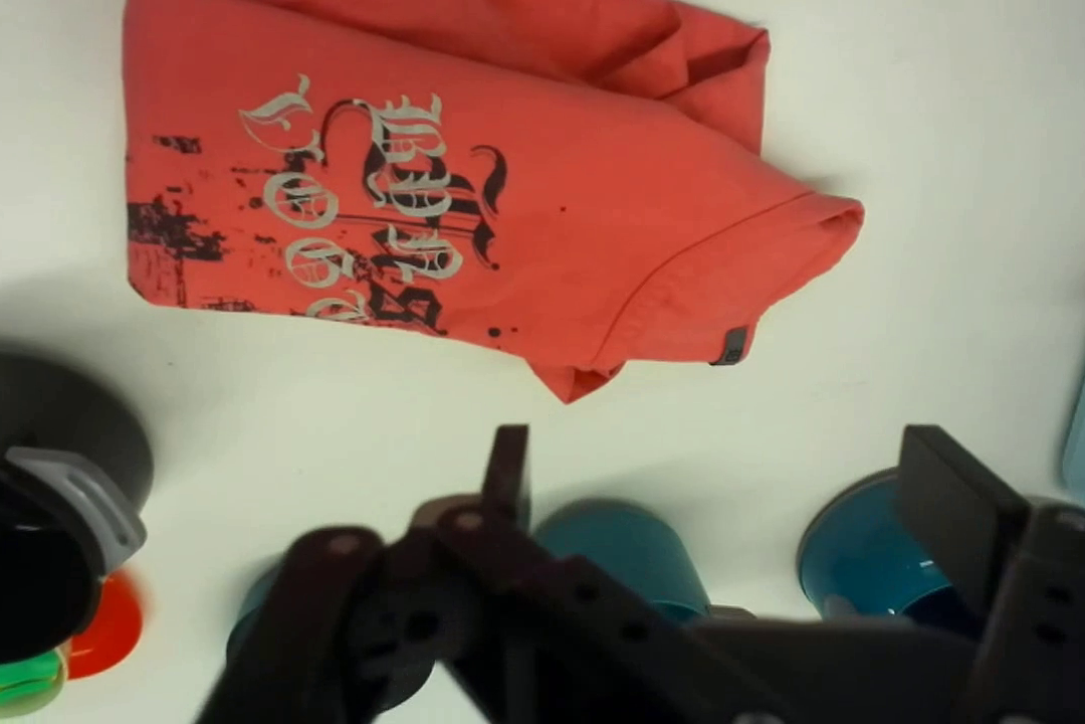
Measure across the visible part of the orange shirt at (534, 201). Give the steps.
Real size ≈ 29.7 cm
Edge pixels: (129, 201), (855, 201)
Apparent size = 855 - 129 = 726 px
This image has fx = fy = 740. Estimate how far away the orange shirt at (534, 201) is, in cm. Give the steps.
Depth = focal length · real size / apparent size = 740 · 29.7 / 726 = 30.3 cm
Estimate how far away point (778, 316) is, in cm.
38.7
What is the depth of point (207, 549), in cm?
39.9
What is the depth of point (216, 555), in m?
0.402
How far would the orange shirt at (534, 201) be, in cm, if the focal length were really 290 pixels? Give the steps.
Depth = focal length · real size / apparent size = 290 · 29.7 / 726 = 11.9 cm
